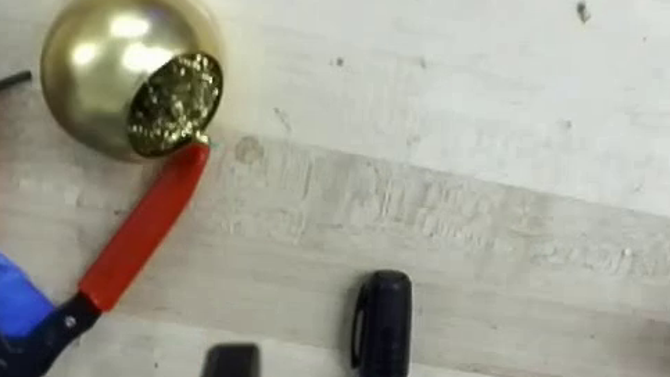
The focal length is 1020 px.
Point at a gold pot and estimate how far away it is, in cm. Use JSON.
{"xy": [128, 58], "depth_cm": 35.2}
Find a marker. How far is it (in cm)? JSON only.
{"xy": [380, 305], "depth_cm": 44.7}
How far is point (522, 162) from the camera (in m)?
0.451
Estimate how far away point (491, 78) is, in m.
0.437
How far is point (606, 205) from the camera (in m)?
0.462
